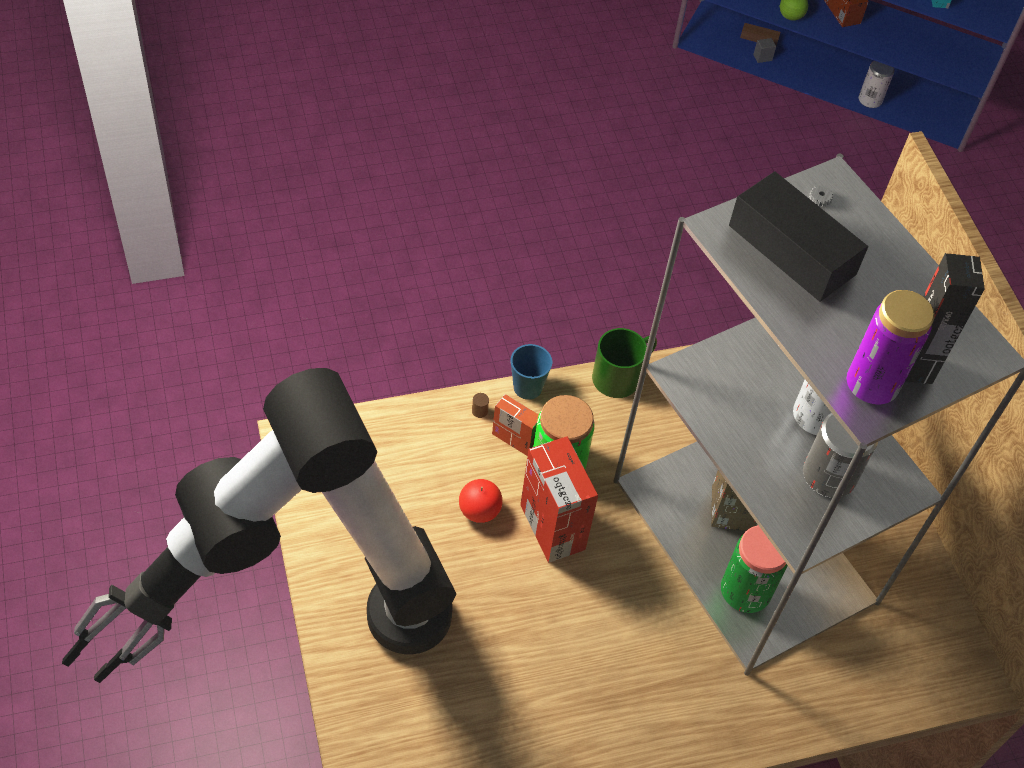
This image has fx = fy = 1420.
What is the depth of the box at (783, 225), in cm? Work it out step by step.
Actual size ≈ 16.3 cm
Edges: (743, 192), (849, 278)
Size in the image = √((849 - 743)² + (278 - 192)²) = 136 px
Depth = focal length · actual size / size in the image = 1420 · 16.3 / 136 = 170.2 cm
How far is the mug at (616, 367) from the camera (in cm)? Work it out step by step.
Actual size ≈ 11.4 cm
Edges: (609, 396), (626, 329)
Size in the image = √((626 - 609)² + (396 - 329)²) = 69 px
Depth = focal length · actual size / size in the image = 1420 · 11.4 / 69 = 234.6 cm
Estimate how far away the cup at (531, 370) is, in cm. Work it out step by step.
Actual size ≈ 8.8 cm
Edges: (531, 344), (531, 398)
Size in the image = 398 - 344 = 54 px
Depth = focal length · actual size / size in the image = 1420 · 8.8 / 54 = 231.4 cm
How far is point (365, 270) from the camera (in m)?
3.445
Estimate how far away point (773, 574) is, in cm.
203.9
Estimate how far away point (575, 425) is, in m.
2.162
